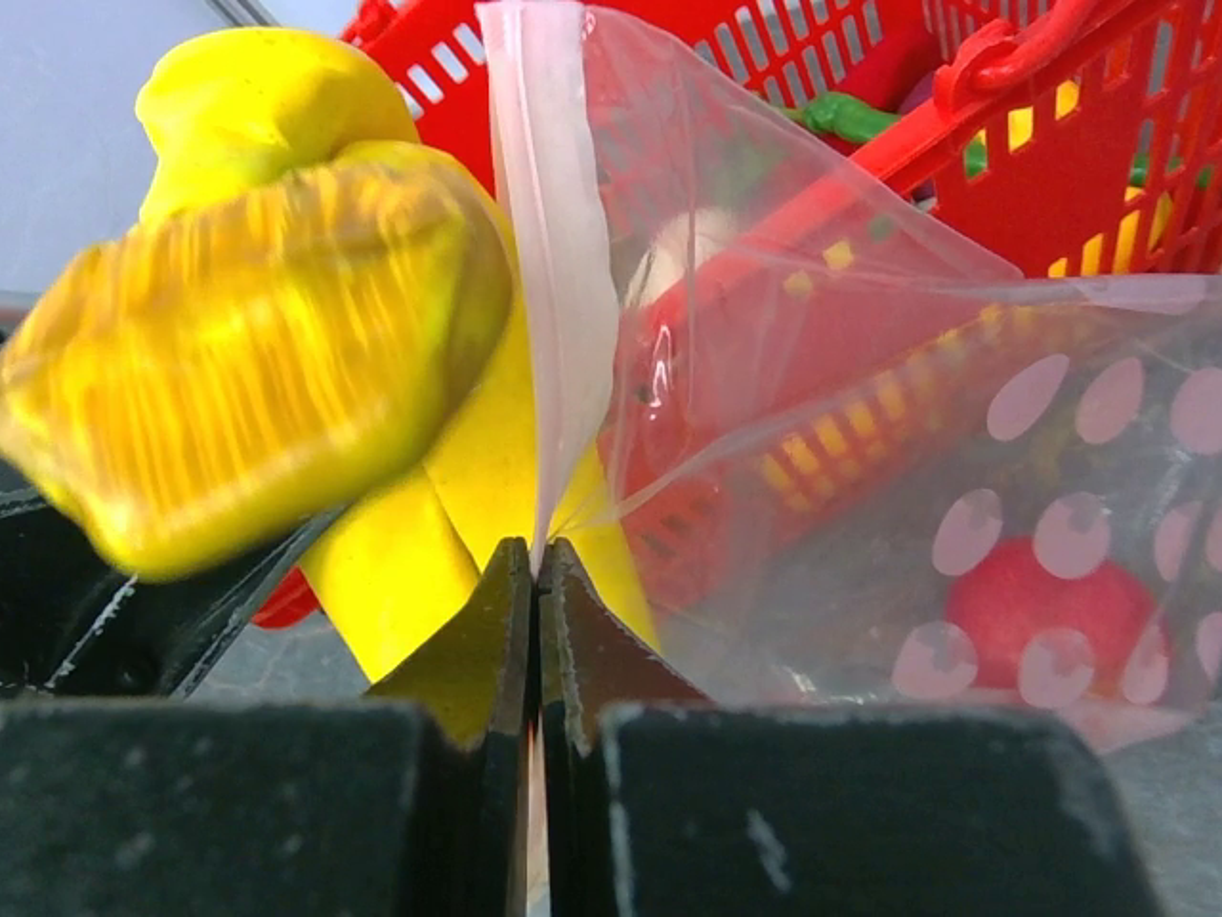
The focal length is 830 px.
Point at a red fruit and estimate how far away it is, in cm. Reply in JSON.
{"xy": [1012, 600], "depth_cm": 33.4}
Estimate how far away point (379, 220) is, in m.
0.083
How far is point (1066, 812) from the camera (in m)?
0.031
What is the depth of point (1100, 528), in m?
0.342
